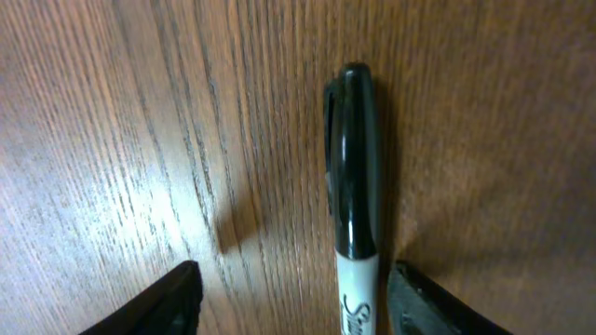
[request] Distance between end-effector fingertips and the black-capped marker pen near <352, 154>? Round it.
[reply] The black-capped marker pen near <352, 154> is 0.04m away.
